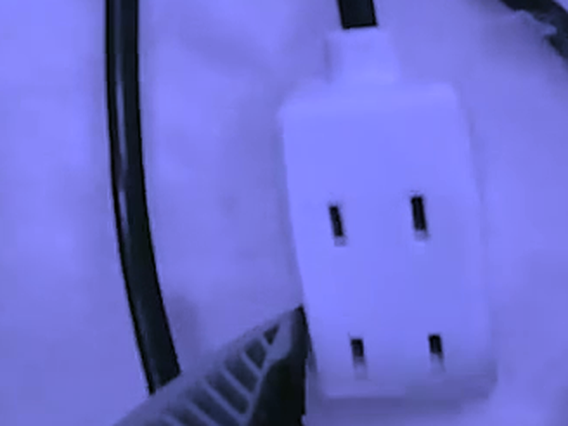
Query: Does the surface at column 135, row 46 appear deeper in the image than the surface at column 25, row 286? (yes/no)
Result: no
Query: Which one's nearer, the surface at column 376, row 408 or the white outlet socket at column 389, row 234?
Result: white outlet socket at column 389, row 234
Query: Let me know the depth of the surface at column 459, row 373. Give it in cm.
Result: 13.1
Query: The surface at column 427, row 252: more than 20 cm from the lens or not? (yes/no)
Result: no
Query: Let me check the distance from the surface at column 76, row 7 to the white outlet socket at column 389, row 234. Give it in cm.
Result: 6.2
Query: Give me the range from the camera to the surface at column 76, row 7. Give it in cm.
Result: 12.9
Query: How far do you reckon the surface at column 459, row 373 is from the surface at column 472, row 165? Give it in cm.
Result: 3.7
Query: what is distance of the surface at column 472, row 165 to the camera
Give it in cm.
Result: 12.0
